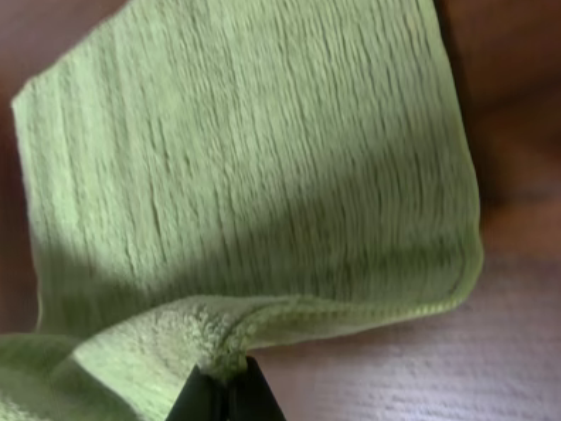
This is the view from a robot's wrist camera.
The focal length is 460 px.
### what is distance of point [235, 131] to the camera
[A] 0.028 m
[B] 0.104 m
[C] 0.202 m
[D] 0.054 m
C

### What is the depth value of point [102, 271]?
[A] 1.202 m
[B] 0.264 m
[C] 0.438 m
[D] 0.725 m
B

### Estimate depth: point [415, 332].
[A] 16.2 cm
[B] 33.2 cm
A

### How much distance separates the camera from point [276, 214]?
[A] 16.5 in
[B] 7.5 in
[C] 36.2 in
B

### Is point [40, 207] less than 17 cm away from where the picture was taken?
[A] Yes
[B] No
B

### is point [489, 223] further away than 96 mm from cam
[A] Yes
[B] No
A

